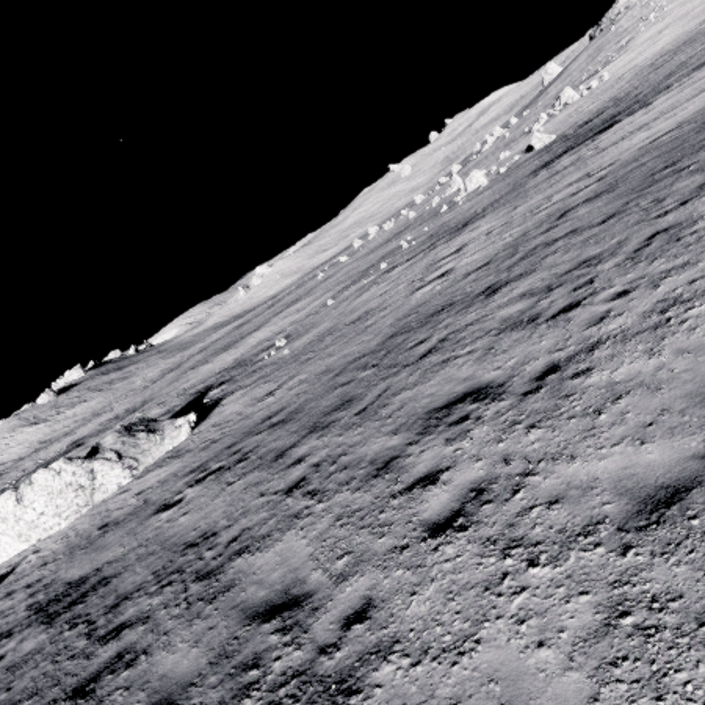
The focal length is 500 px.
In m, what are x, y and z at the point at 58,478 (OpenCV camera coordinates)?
(-10.72, 4.56, 18.10)

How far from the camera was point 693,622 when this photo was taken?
337 cm

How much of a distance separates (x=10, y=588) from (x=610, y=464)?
55.8 feet

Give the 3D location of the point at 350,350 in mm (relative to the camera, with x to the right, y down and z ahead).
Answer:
(-105, -106, 16550)

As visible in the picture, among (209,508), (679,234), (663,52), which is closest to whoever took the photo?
(679,234)

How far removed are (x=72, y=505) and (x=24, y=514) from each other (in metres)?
1.56

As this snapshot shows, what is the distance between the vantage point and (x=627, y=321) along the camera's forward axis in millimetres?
7126

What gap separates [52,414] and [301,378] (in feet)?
247

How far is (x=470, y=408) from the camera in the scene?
7.72 metres

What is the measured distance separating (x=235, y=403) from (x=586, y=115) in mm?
34698

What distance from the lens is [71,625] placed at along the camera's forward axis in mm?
9629

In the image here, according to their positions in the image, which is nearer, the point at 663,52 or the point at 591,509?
the point at 591,509

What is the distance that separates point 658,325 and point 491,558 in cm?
389

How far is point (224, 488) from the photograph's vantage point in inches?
459

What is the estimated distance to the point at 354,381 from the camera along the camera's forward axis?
12.8 metres

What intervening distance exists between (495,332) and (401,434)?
295 centimetres

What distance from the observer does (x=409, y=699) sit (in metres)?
4.08

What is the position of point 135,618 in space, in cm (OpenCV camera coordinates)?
(-357, 434, 830)

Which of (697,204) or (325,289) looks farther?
(325,289)

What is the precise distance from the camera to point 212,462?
14.4m

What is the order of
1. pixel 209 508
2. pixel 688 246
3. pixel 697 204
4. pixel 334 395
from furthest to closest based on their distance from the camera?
pixel 334 395 > pixel 209 508 > pixel 697 204 > pixel 688 246

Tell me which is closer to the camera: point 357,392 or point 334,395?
point 357,392

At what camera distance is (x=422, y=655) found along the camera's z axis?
4374 mm
